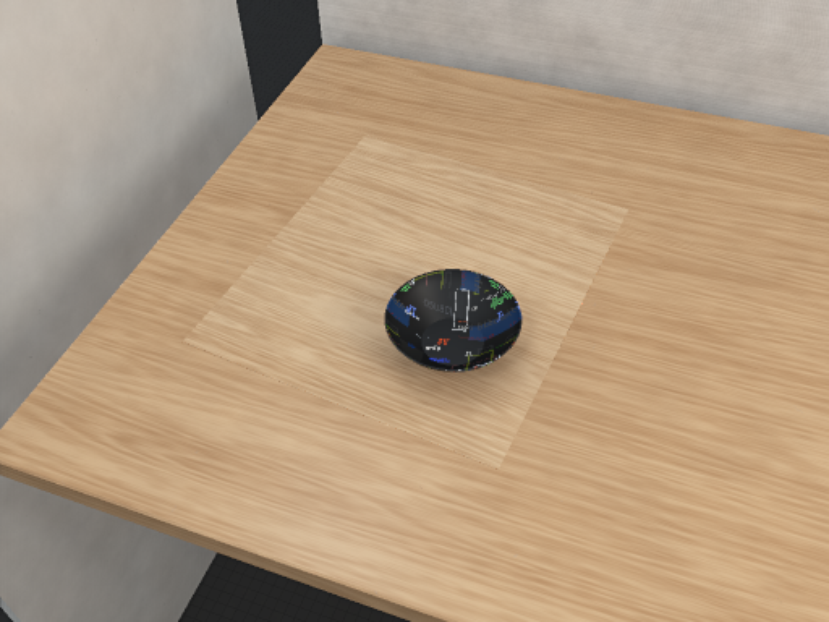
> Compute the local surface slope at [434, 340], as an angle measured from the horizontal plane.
0 degrees
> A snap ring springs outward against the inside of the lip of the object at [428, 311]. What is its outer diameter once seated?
13.0 centimeters
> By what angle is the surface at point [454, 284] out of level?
49 degrees
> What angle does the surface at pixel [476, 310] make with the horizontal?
41 degrees
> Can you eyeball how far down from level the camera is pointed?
47 degrees
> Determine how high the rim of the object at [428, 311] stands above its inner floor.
3.6 centimeters
